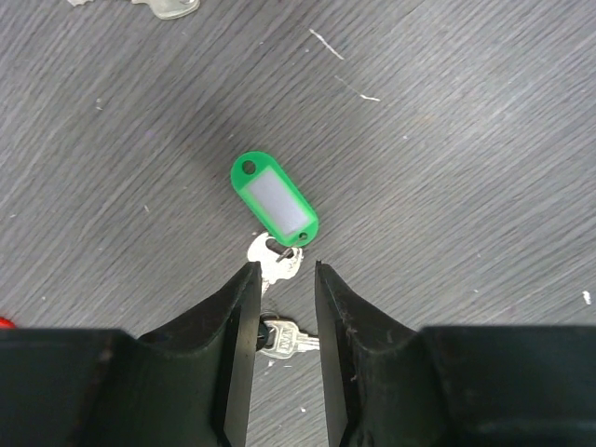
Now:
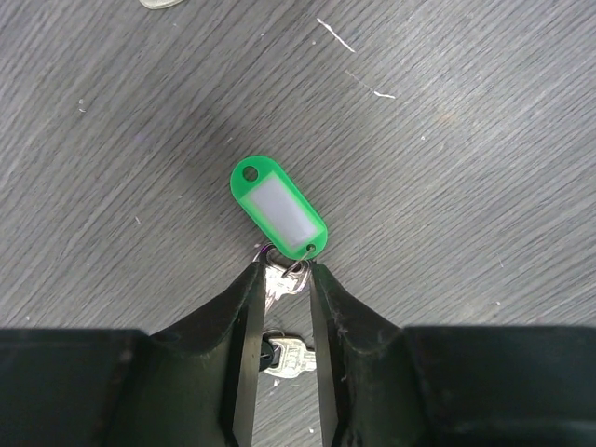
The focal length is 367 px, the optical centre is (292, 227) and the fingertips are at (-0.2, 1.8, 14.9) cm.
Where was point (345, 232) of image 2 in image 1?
[334, 222]
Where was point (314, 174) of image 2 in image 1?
[307, 168]
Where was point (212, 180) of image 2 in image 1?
[215, 172]
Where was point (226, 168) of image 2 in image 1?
[227, 161]
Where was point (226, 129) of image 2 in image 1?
[228, 127]
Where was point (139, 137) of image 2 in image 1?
[149, 133]
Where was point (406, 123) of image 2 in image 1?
[390, 123]
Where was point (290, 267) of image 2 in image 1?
[283, 253]
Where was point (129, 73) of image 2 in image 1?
[142, 75]
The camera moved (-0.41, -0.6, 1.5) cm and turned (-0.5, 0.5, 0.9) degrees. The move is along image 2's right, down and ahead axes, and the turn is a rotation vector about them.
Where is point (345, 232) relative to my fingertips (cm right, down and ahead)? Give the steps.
In image 1: (334, 222)
Lens distortion: small
With the camera's turn undone = (334, 222) rotated by (0.5, -0.5, -0.9) degrees = (331, 218)
Parallax in x = 331 - 345 = -14 px
Pixels from centre = 331 - 292 = 39 px
Depth = (focal length * move right - pixels from centre * move ahead) / parallax = (367 * (-0.41) - 39 * 1.5) / (-14) = (-150.47 - 58.5) / (-14) = -208.97 / (-14) = 14.9 cm
Right of the camera = (x - centre x) * depth / focal length = (345 - 292) * 14.9 / 367 = 2.2 cm
Down from the camera = (y - centre y) * depth / focal length = (232 - 227) * 14.9 / 367 = 0.2 cm
From the fingertips = (right, down, depth) - fingertips = (2.2, 0.2, 14.9) - (-0.2, 1.8, 14.9) = (2.4, -1.6, 0.0) cm
Is that point where the fingertips would close? maybe
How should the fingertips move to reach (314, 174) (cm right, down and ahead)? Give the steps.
In image 1: (307, 168)
Lens distortion: small
With the camera's turn undone = (307, 168) rotated by (0.5, -0.5, -0.9) degrees = (303, 165)
Parallax in x = 303 - 314 = -11 px
Pixels from centre = 303 - 292 = 11 px
Depth = (focal length * move right - pixels from centre * move ahead) / parallax = (367 * (-0.41) - 11 * 1.5) / (-11) = (-150.47 - 16.5) / (-11) = -166.97 / (-11) = 15.2 cm
Right of the camera = (x - centre x) * depth / focal length = (314 - 292) * 15.2 / 367 = 0.9 cm
Down from the camera = (y - centre y) * depth / focal length = (174 - 227) * 15.2 / 367 = -2.2 cm
From the fingertips = (right, down, depth) - fingertips = (0.9, -2.2, 15.2) - (-0.2, 1.8, 14.9) = (1.1, -4.0, 0.3) cm
Is that point where the fingertips would close? no
